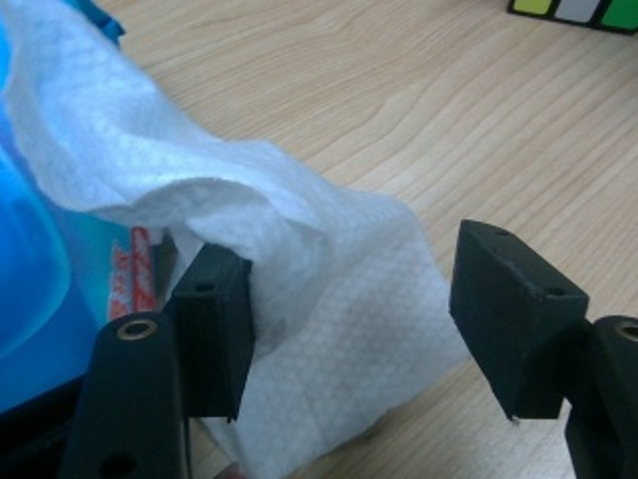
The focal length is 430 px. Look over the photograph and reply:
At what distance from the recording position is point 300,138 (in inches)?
6.45

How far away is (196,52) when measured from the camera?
0.631 ft

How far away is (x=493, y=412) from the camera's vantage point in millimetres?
113

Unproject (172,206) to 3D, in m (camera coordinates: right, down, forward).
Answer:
(-0.029, -0.007, 0.086)

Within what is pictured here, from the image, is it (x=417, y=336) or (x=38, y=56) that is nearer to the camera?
(x=38, y=56)

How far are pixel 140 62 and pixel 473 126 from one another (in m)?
0.14

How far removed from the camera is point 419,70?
0.594 ft

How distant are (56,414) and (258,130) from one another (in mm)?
126

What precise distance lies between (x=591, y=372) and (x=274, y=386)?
64 mm

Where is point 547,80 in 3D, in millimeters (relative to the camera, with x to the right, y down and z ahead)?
(93, -65, 176)

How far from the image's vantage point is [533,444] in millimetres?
109

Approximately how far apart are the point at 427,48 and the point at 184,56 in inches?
4.22

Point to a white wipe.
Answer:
[325, 270]

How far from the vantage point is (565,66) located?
0.590ft

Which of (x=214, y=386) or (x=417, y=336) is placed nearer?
(x=214, y=386)

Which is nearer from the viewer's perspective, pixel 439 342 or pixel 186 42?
pixel 439 342

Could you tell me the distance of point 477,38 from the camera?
191 mm

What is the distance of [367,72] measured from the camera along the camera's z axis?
7.15 inches
